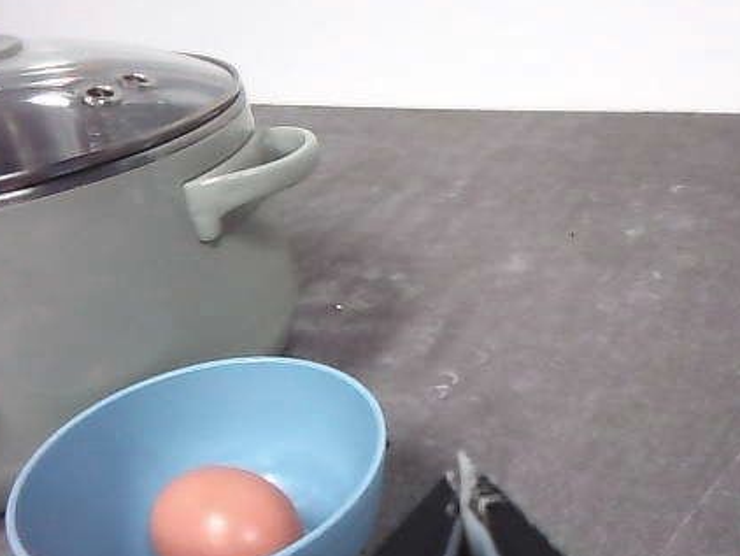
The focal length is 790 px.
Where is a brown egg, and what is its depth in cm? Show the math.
Pixel: (221, 521)
Opposite edges: (153, 549), (280, 489)
Span in pixels = sqrt((280 - 153)^2 + (549 - 489)^2) = 140 px
Physical span: about 4.6 cm
Depth = focal length * physical span / span in pixels = 790 * 4.6 / 140 = 26.0 cm
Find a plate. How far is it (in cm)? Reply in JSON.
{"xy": [269, 423], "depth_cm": 31.8}
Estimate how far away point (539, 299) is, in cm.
46.3
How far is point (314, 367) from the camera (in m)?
0.305
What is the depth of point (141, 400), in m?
0.302
